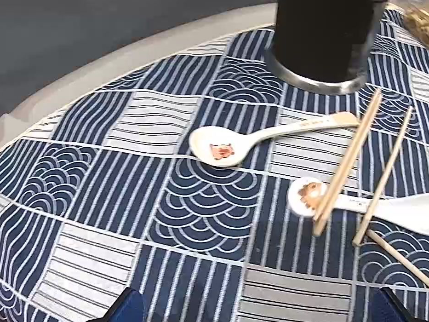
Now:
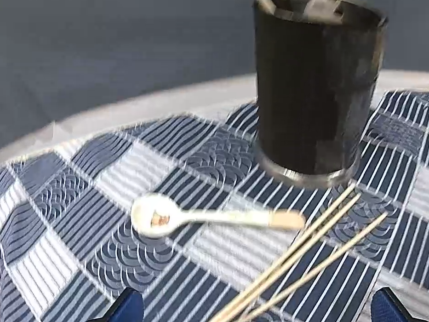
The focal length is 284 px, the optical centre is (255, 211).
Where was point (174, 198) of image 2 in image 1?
[224, 126]
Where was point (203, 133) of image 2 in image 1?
[211, 65]
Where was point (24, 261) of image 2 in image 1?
[44, 279]
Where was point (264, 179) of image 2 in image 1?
[300, 92]
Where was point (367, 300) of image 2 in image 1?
out of view
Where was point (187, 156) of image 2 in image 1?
[207, 87]
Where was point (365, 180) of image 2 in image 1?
[377, 81]
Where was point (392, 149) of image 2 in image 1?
[382, 55]
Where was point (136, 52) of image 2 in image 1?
[108, 1]
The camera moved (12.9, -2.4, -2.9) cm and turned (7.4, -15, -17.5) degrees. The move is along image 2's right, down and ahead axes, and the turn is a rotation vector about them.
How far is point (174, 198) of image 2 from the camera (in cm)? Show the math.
Same point in image 1: (224, 126)
Lens distortion: small
Without the rotation = (224, 126) rotated by (-7.4, 15, 17.5) degrees = (319, 169)
Parallax in x = 319 − 174 = 145 px
Pixels from centre = 319 − 255 = 64 px
Depth = (focal length × move right − pixels from centre × move ahead) / parallax = (284 × 12.9 − 64 × (-2.9)) / 145 = (3663.6 − (-185.6)) / 145 = 3849.2 / 145 = 26.5 cm
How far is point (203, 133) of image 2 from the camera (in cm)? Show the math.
Same point in image 1: (211, 65)
Lens distortion: too large to triangulate
Depth ≈ 31.9 cm
